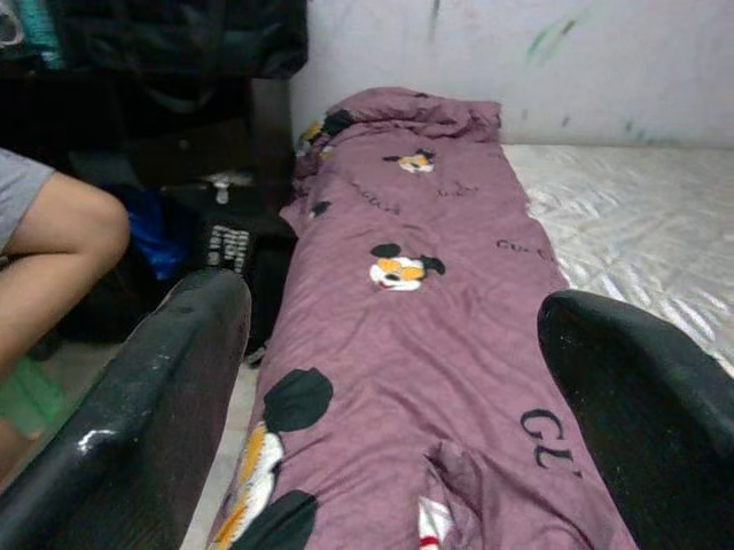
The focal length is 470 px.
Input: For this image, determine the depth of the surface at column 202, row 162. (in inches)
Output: 40.1 in from the camera.
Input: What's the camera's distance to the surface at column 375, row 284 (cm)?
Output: I'd say 71.2 cm.
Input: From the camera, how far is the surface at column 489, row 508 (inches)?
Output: 14.8 in.
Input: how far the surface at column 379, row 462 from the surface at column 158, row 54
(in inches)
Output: Somewhere around 32.7 in.
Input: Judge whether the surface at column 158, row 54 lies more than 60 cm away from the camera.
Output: Yes.
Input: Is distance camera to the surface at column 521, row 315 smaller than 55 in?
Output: Yes.
